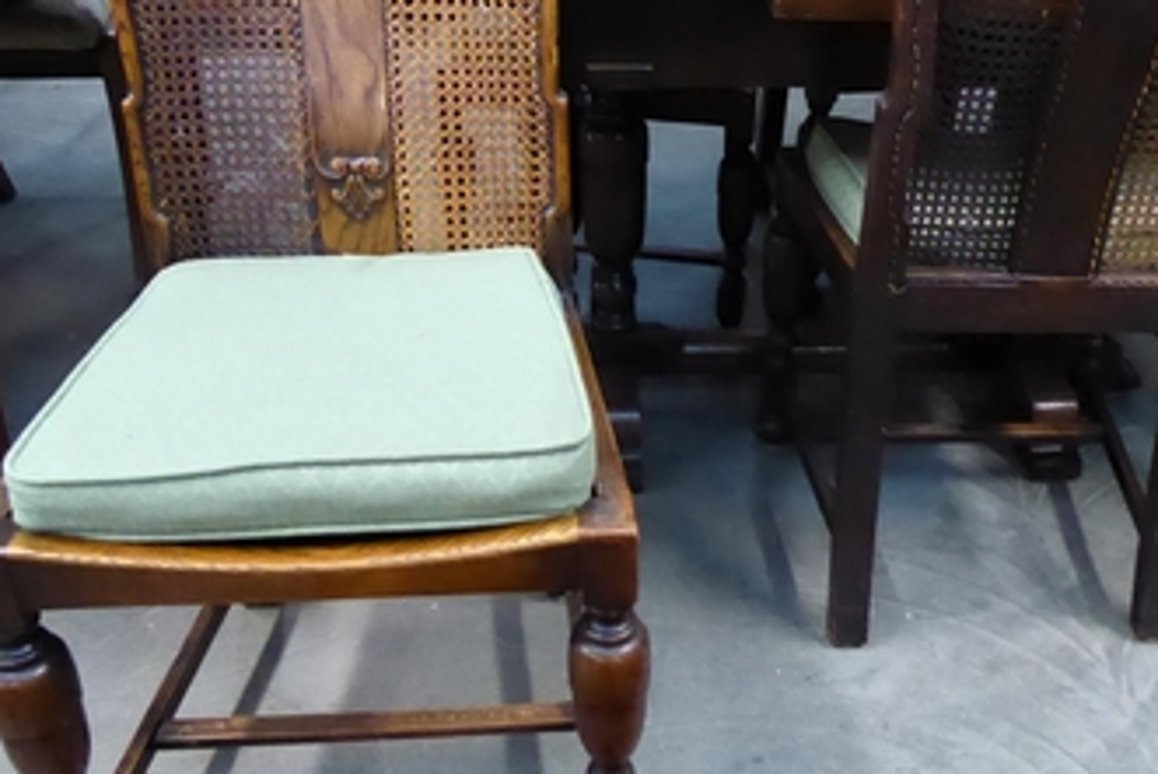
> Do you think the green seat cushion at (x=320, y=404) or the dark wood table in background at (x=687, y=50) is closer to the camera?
green seat cushion
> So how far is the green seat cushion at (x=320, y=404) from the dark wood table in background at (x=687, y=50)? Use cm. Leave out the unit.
65.3
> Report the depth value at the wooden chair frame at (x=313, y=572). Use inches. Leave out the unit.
51.6
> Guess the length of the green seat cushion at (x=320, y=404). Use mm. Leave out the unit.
446
